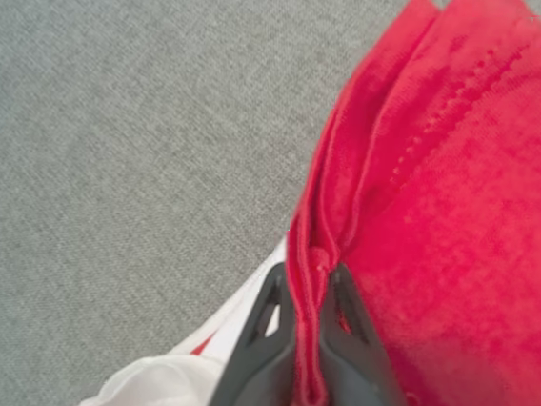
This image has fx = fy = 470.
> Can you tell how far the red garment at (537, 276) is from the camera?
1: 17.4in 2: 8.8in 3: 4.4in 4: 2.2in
3
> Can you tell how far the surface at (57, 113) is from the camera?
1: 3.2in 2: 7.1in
2
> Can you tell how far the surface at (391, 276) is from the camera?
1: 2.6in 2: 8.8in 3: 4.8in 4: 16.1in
3
